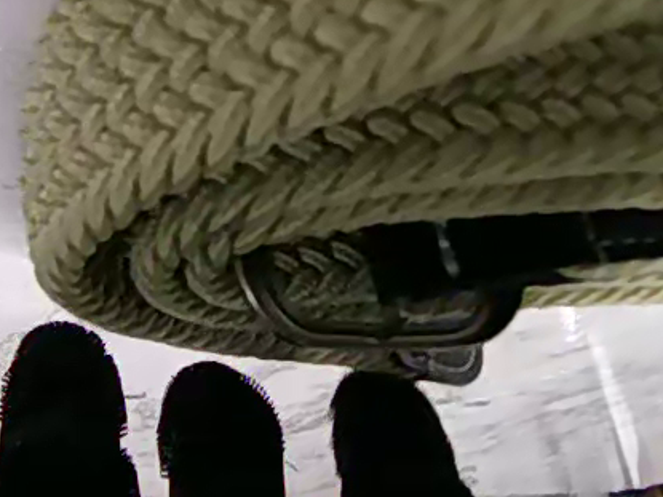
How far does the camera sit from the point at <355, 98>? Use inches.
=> 2.7in
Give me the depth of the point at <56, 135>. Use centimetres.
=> 8.9cm
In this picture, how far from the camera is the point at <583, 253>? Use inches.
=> 4.0in
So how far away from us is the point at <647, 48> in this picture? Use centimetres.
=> 7.8cm
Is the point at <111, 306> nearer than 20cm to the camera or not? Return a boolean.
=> True
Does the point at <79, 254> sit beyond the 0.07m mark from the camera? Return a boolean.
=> True
